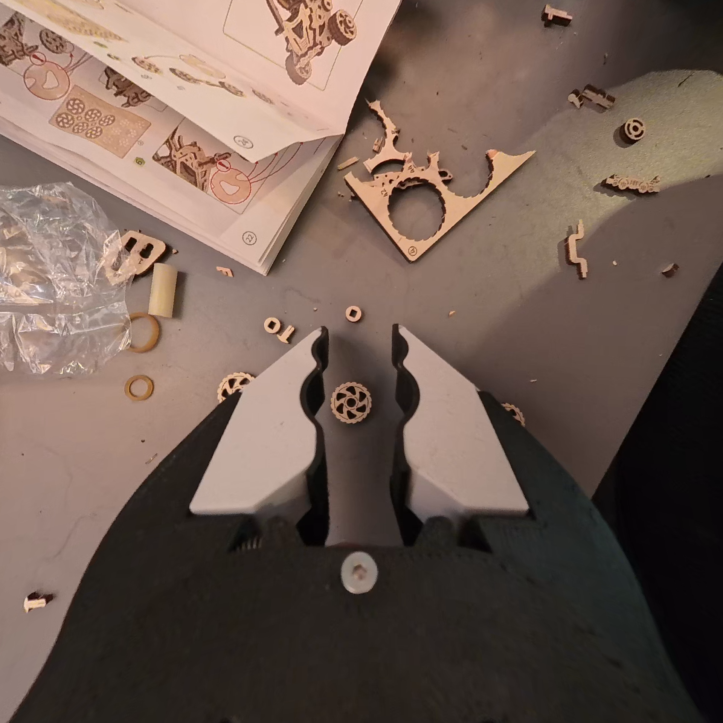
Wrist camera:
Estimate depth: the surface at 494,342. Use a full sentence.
Relative to the camera, the surface at 494,342 sits at a depth of 16.9 cm.
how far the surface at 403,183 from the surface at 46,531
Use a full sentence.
The distance separating the surface at 403,183 and the surface at 46,531 is roughly 25.1 cm.
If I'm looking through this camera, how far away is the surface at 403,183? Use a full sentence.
Looking through the camera, the surface at 403,183 is about 16.3 cm away.
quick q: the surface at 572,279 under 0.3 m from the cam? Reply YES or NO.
YES
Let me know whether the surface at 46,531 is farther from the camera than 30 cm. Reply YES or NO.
NO
